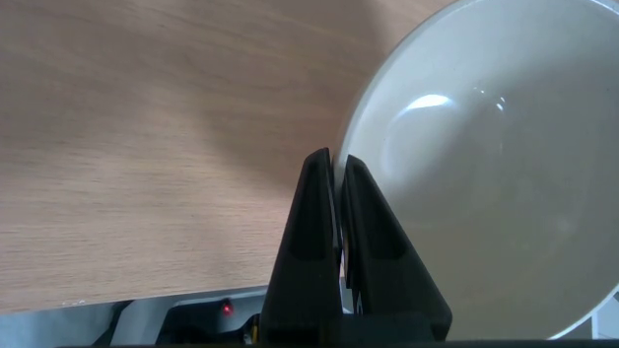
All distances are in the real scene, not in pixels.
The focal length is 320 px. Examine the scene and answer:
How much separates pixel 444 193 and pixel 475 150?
0.029 m

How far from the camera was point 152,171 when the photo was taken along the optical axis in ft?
0.571

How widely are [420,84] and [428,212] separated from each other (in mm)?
70

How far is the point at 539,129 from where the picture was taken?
0.549ft

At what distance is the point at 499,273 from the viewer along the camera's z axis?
165 mm

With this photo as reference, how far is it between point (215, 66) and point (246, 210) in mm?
89

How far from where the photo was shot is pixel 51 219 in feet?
0.496

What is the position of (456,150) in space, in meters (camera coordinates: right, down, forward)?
(0.081, -0.013, 0.176)

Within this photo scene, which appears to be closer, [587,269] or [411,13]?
[587,269]

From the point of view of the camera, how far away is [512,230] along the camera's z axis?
0.173 metres

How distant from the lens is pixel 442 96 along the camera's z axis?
165 millimetres

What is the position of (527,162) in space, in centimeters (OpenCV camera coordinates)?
(11.9, -0.6, 17.3)

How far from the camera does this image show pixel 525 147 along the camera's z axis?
172 millimetres

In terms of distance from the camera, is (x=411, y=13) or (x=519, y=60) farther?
(x=411, y=13)

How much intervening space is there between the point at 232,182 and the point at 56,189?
0.086m

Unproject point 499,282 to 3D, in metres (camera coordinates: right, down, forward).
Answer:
(0.098, 0.056, 0.163)

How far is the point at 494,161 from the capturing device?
17.7cm

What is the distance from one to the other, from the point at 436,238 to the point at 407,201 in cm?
2.7

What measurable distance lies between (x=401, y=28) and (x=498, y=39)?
142 mm

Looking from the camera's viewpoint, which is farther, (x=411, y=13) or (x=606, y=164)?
(x=411, y=13)

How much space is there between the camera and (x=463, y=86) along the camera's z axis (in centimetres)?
16.2
